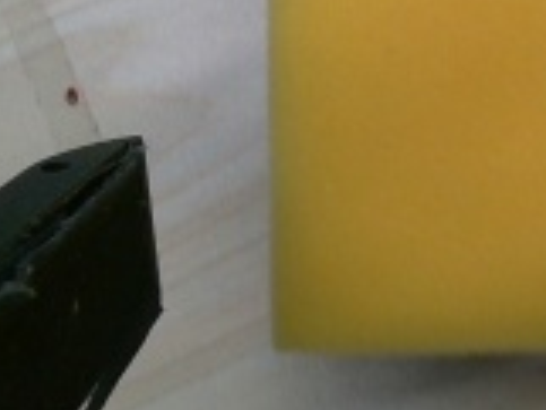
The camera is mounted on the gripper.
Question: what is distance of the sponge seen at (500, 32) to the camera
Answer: Estimated at 0.101 meters.

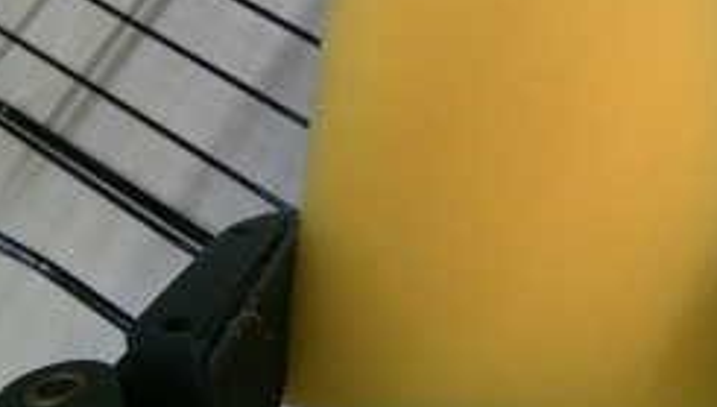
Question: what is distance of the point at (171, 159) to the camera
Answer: Estimated at 0.192 meters.

